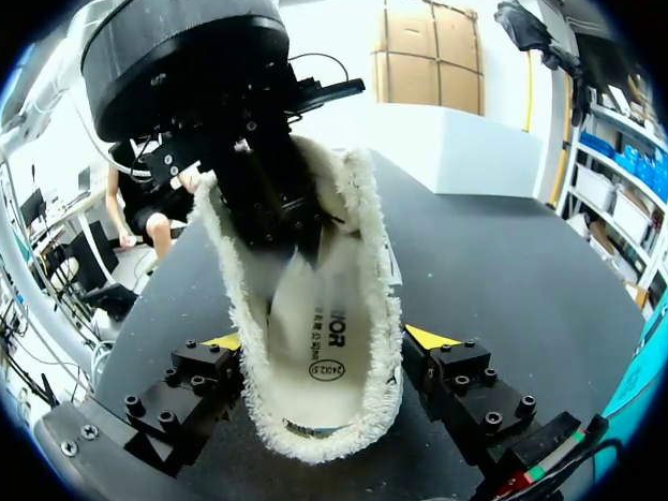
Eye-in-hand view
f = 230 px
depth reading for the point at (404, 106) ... 369 mm
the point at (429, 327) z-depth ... 141 mm
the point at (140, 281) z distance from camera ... 1171 mm
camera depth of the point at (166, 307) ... 155 mm
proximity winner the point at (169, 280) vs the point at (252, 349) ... The point at (252, 349)
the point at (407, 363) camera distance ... 91 mm
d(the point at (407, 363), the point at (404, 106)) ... 449 mm
